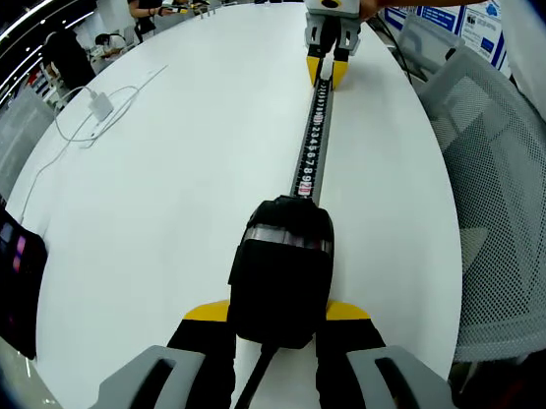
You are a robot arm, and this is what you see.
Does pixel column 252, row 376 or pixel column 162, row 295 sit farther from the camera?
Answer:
Pixel column 162, row 295.
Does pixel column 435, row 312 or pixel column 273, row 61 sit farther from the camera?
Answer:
Pixel column 273, row 61.
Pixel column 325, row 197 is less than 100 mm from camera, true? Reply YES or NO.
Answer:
NO.
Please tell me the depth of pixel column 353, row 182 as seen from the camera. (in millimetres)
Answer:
201 mm.
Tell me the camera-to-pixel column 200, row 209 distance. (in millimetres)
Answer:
196 mm.
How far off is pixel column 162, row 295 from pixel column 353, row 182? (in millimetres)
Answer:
215 mm.
